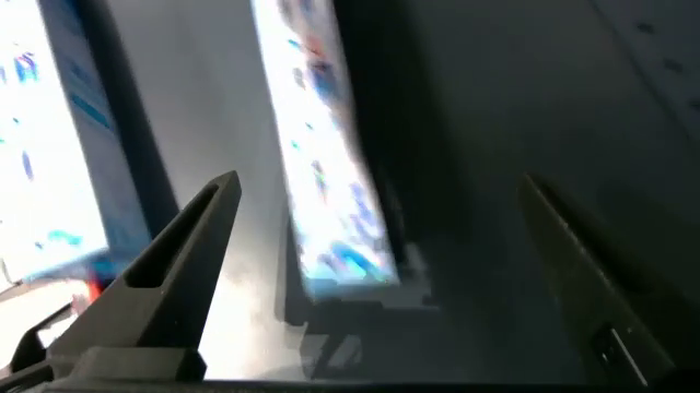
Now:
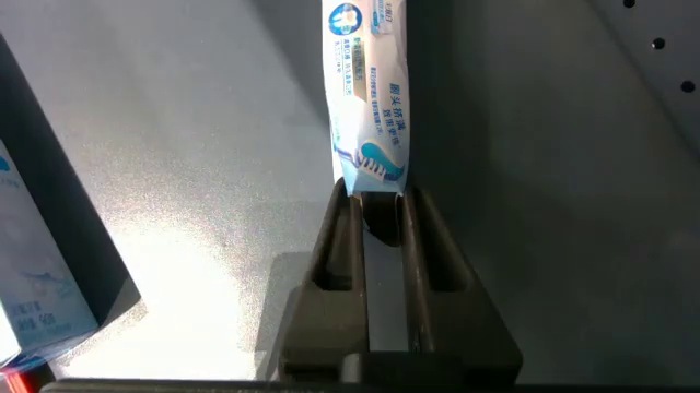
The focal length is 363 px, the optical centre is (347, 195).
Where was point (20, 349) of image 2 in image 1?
[107, 246]
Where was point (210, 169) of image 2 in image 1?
[256, 148]
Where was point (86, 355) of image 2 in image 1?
hidden
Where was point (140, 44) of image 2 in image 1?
[217, 48]
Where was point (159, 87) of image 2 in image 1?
[226, 81]
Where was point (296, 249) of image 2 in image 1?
hidden
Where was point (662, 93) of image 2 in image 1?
[676, 115]
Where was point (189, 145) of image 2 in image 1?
[243, 128]
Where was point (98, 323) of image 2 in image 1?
hidden
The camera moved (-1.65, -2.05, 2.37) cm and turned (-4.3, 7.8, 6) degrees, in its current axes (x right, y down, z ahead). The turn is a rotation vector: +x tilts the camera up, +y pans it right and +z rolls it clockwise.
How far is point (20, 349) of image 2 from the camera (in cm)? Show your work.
In image 1: (107, 246)
Lens distortion: small
Corrected for the turn = (107, 246) rotated by (4.3, -7.8, -6) degrees = (38, 252)
Shift in y = 252 - 349 = -97 px
Pixels from centre = 252 - 195 = 57 px
Depth = (focal length · move down - pixels from centre · move ahead) / shift = (363 · (-2.05) - 57 · 2.37) / (-97) = (-744.15 - 135.09) / (-97) = -879.24 / (-97) = 9.1 cm
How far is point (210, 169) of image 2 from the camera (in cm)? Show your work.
In image 1: (256, 148)
Lens distortion: small
Corrected for the turn = (256, 148) rotated by (4.3, -7.8, -6) degrees = (194, 130)
Shift in y = 130 - 169 = -39 px
Pixels from centre = 130 - 195 = -65 px
Depth = (focal length · move down - pixels from centre · move ahead) / shift = (363 · (-2.05) - (-65) · 2.37) / (-39) = (-744.15 - (-154.05)) / (-39) = -590.1 / (-39) = 15.1 cm
